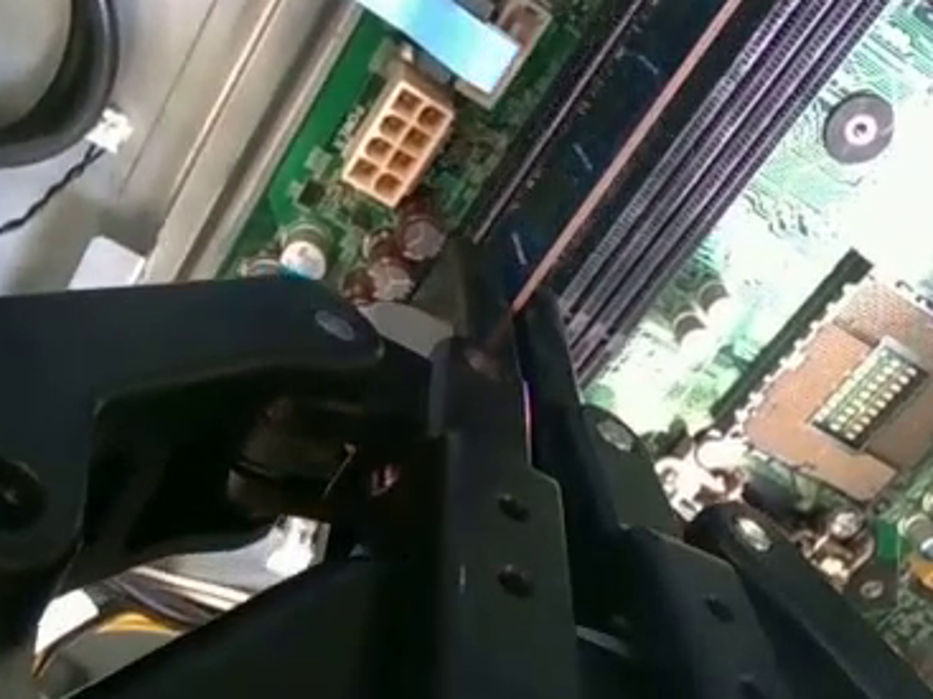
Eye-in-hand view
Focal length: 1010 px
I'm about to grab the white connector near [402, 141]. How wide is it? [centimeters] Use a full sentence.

The physical width of the white connector near [402, 141] comes out to 1.2 centimeters.

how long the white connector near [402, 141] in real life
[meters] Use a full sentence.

Measured along its longest side, the white connector near [402, 141] is about 0.020 meters.

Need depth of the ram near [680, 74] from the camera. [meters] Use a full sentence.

The ram near [680, 74] appears at a camera distance of 0.138 meters.

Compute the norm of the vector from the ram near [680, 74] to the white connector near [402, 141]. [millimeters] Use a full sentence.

The white connector near [402, 141] lies at a distance from the ram near [680, 74] of about 42 millimeters.

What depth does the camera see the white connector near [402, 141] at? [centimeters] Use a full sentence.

The distance between the lens and the white connector near [402, 141] is 15.3 centimeters.

